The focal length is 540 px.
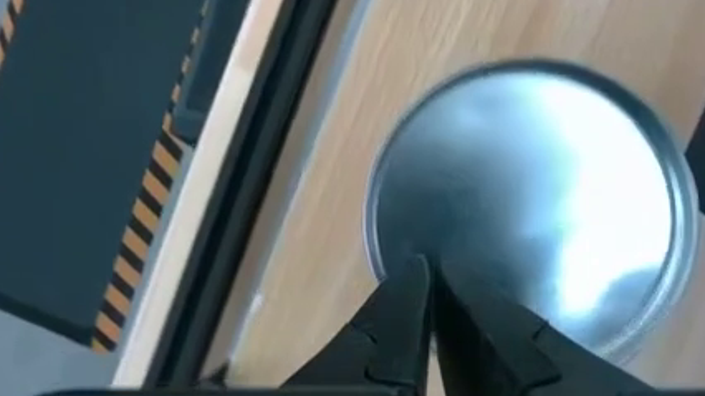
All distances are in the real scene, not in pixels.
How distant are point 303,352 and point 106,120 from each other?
1.05 meters

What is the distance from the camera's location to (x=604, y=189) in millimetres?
106

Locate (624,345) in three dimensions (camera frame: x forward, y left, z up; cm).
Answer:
(10.5, -5.5, -3.0)

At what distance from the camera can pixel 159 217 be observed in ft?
3.62

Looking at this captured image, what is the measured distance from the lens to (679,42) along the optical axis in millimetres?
190

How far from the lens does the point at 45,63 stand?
1.15m

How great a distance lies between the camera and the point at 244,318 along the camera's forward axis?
0.21 metres

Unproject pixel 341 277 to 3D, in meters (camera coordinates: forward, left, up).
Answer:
(0.205, 0.004, -0.030)

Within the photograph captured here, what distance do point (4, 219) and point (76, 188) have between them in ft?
0.60

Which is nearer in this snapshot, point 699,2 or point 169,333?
point 699,2

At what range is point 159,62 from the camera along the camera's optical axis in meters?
1.10

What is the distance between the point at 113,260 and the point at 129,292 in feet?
0.24

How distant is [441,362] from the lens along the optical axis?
9.5 centimetres

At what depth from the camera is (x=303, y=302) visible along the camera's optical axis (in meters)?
0.21

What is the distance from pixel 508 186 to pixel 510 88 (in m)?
0.02

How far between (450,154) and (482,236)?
0.060 ft

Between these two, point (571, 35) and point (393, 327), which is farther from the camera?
point (571, 35)

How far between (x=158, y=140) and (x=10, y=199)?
355 millimetres

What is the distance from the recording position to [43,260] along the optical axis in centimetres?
114.7

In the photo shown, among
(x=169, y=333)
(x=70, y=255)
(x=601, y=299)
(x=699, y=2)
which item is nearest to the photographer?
(x=601, y=299)

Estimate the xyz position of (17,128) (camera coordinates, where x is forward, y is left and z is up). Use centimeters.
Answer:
(116.3, 70.8, 14.8)

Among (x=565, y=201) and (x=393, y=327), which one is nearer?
(x=393, y=327)

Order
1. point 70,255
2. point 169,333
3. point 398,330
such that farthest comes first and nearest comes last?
point 70,255 > point 169,333 > point 398,330
